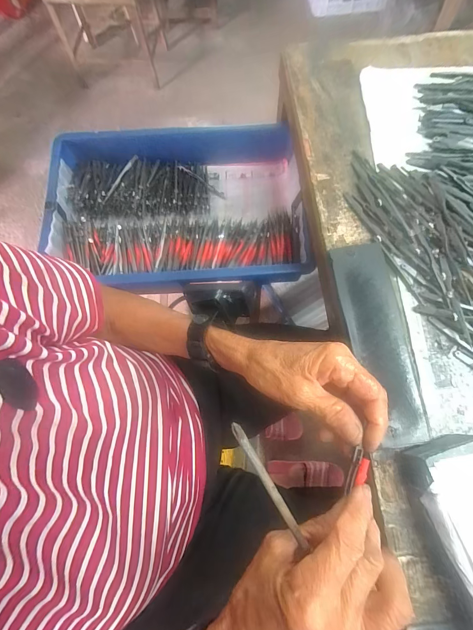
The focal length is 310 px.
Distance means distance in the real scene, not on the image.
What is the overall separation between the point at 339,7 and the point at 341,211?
158.3cm

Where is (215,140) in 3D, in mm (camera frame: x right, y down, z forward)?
(-34, -300, 552)

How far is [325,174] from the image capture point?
1.292ft

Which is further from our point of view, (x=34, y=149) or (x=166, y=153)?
(x=34, y=149)

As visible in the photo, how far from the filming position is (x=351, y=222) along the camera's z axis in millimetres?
370

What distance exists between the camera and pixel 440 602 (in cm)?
24.7

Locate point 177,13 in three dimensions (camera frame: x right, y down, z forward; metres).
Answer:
(-0.234, -1.227, 1.335)

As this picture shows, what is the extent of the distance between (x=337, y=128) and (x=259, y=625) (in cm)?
51.0

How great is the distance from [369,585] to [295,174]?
588mm

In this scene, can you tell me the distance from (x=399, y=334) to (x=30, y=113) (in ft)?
5.268

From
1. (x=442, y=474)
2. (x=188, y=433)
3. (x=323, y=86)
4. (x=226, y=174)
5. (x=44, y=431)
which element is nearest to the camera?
(x=44, y=431)

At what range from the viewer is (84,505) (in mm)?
220

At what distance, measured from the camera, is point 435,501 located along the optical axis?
9.39 inches

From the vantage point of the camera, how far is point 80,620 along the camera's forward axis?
0.222 metres

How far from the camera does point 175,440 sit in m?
0.311

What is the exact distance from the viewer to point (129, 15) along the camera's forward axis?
1241mm

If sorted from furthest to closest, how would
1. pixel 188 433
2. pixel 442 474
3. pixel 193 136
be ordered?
pixel 193 136, pixel 188 433, pixel 442 474

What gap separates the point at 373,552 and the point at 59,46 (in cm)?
177.1

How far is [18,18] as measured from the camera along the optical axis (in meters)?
1.369

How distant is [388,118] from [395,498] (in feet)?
1.483

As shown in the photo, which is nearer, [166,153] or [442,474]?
[442,474]

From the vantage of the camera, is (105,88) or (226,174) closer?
(226,174)

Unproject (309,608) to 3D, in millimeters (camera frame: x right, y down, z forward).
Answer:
(37, 147, 145)
